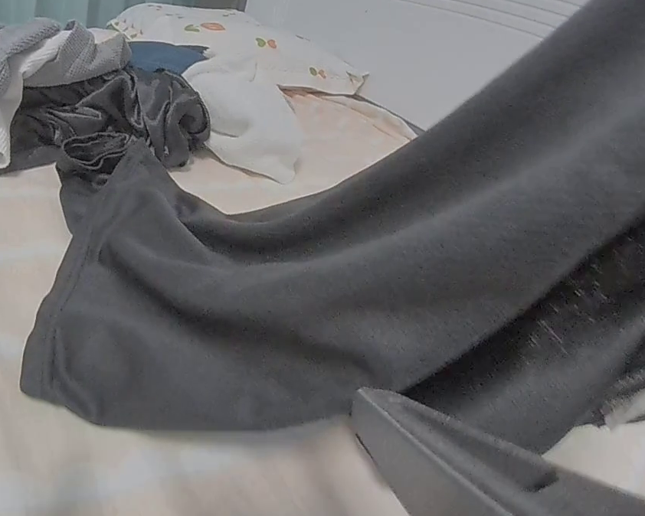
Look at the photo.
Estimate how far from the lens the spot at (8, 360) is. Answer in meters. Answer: 0.148 meters
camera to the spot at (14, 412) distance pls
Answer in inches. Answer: 5.2 inches
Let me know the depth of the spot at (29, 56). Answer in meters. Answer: 0.232 meters
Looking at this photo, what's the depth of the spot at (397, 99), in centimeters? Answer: 77.1 centimeters
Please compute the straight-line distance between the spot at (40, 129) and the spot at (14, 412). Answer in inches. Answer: 10.6 inches
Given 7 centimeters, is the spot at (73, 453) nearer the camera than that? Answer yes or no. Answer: no
